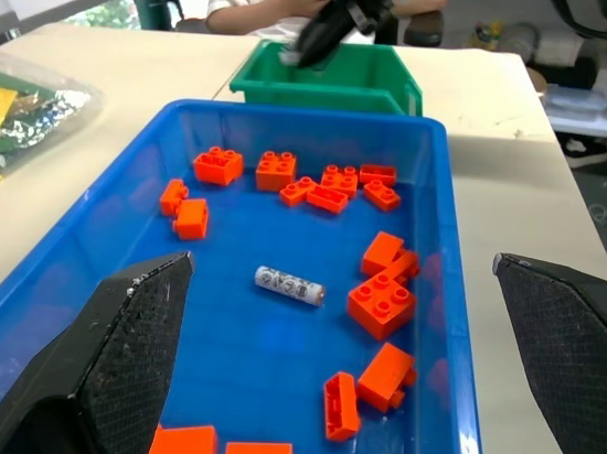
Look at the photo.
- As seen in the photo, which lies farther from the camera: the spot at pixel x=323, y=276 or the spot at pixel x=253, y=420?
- the spot at pixel x=323, y=276
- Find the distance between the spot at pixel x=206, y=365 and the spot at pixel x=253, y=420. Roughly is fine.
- 4 cm
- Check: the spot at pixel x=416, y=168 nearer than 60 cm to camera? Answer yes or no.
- yes
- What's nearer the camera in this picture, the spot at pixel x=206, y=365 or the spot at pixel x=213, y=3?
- the spot at pixel x=206, y=365
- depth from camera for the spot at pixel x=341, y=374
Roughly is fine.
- 22 cm
